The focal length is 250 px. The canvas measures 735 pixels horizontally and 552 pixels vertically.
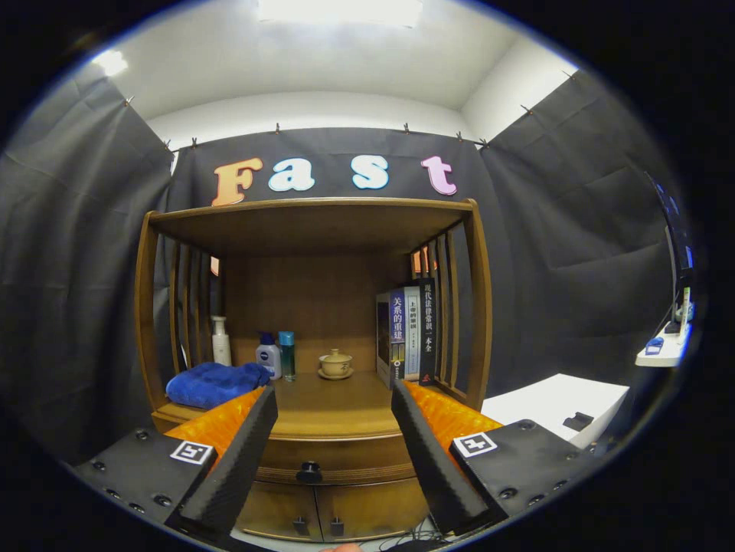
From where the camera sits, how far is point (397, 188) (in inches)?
46.15

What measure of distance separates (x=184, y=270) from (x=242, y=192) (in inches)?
30.90

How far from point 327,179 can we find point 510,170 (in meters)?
1.099

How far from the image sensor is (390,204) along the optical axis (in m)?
0.393

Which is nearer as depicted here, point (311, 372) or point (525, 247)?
point (311, 372)

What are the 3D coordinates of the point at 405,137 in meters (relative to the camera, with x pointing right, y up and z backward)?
(0.256, 0.929, -1.260)

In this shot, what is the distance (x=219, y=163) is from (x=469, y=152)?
1473 mm

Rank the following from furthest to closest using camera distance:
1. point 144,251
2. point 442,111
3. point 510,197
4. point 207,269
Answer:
1. point 442,111
2. point 510,197
3. point 207,269
4. point 144,251

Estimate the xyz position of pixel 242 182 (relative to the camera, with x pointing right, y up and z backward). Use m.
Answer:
(-0.604, 0.546, -1.061)

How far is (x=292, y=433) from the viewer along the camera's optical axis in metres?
0.307

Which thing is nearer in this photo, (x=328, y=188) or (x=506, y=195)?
(x=328, y=188)

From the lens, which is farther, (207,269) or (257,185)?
(257,185)

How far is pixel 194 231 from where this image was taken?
1.338 ft

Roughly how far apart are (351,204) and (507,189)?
4.251 feet

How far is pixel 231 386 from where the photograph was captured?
365 millimetres

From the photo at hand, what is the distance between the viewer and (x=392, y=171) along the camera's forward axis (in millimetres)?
1190

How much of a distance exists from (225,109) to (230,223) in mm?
1767

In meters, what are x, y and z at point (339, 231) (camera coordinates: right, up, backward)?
(-0.056, 0.106, -0.507)

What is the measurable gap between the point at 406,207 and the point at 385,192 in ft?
2.708

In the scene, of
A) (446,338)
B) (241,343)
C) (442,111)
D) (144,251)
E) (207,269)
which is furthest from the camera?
(442,111)

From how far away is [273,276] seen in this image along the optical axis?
68.4cm

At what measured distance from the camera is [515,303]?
1.140 meters

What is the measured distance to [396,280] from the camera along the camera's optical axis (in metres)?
0.726
